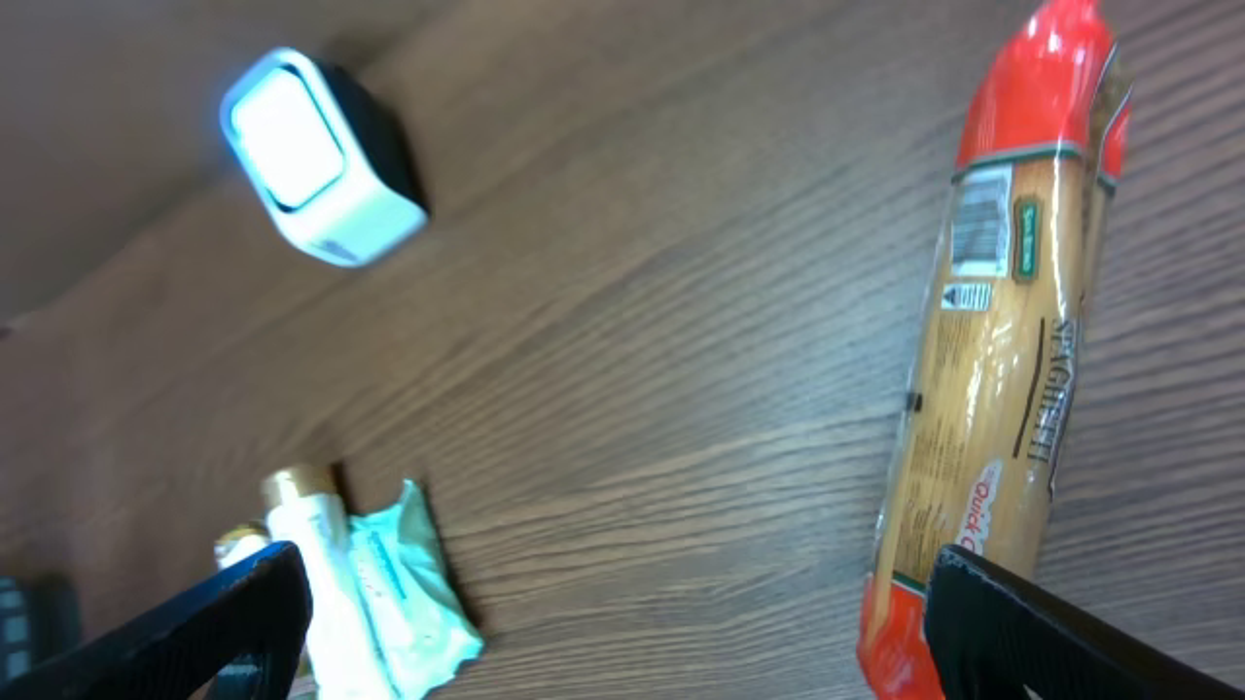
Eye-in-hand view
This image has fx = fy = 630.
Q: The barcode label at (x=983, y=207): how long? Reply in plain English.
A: Along its longest axis, the barcode label at (x=983, y=207) measures 1.8 inches.
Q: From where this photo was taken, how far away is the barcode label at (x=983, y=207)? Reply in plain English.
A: The barcode label at (x=983, y=207) is at a depth of 10.2 inches.
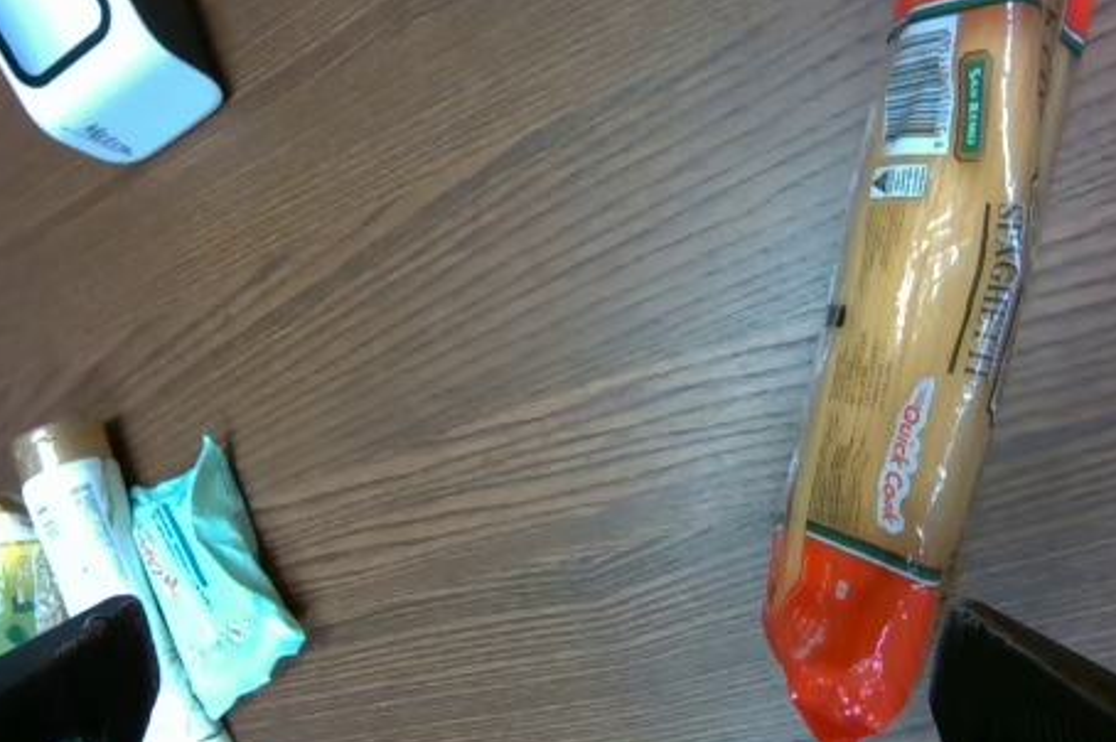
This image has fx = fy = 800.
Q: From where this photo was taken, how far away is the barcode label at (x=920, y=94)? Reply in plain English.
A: The barcode label at (x=920, y=94) is at a depth of 10.3 inches.
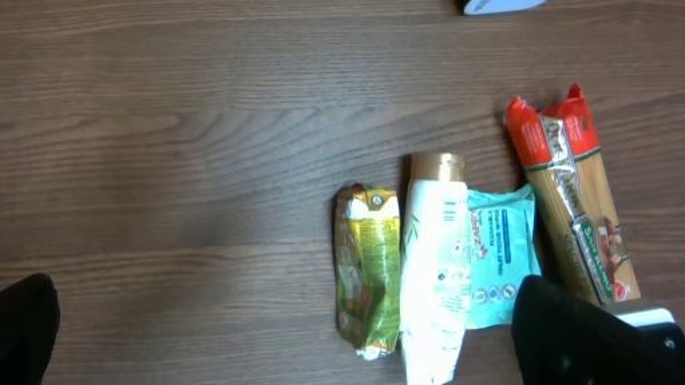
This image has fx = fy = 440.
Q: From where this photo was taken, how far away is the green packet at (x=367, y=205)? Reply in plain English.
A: The green packet at (x=367, y=205) is at a depth of 14.2 inches.
